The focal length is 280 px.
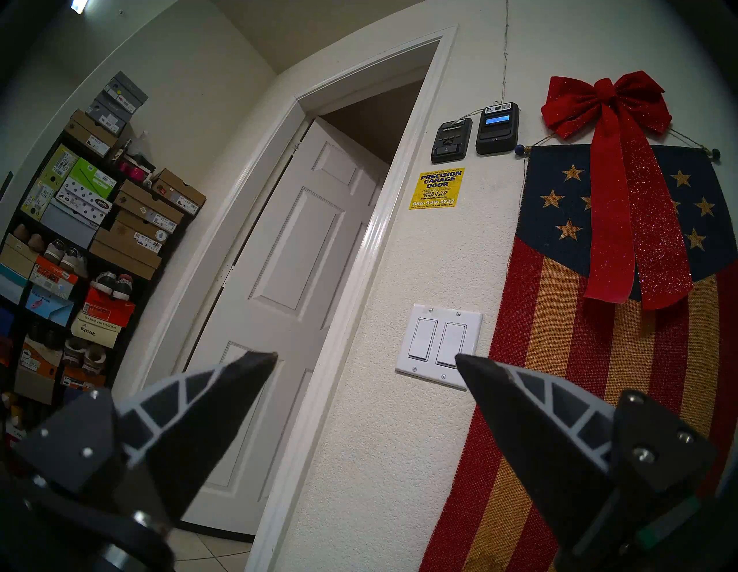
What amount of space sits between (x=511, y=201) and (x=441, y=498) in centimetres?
46.5

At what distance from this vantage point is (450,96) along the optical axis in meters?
0.684

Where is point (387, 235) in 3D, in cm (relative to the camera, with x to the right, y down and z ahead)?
(4.3, -9.9, 57.3)

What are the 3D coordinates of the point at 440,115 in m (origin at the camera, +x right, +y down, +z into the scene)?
(0.184, -0.426, 0.669)

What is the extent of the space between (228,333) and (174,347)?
20.4 centimetres

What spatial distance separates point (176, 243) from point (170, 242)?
0.041 meters

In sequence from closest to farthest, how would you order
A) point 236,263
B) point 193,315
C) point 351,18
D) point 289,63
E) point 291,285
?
point 193,315 < point 236,263 < point 291,285 < point 351,18 < point 289,63

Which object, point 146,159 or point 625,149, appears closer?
point 625,149

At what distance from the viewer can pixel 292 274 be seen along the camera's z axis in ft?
4.128

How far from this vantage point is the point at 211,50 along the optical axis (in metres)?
1.484

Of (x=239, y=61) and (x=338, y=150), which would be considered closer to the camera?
(x=338, y=150)

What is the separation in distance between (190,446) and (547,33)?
107.5 cm

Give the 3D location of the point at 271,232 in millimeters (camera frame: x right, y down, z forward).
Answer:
(-424, -233, 1229)

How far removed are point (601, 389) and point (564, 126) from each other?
0.451 metres

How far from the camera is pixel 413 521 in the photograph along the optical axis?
1.065 feet

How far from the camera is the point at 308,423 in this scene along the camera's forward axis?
0.462m

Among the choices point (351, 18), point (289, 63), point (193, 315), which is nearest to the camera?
point (193, 315)

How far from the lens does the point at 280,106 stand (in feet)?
4.665

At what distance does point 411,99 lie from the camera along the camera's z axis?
1.295 m

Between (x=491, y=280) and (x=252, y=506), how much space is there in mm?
1305

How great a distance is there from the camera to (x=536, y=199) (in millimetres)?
431

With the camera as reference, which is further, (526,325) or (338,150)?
(338,150)

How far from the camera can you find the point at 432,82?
0.745 metres
